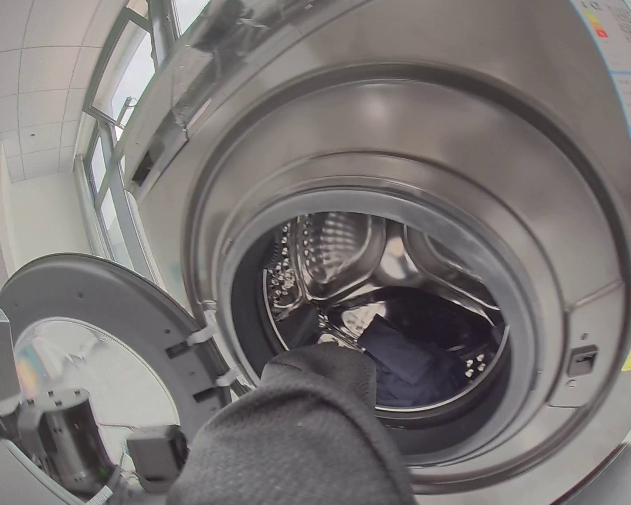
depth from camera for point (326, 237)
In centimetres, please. About 50.1 centimetres.
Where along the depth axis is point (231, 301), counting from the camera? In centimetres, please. About 24.3 centimetres.
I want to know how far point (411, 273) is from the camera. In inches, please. About 16.1 inches.
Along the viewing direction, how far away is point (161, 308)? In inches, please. About 9.7 inches.
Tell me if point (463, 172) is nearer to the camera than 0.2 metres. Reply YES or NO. YES.
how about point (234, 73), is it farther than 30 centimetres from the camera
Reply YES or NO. NO.
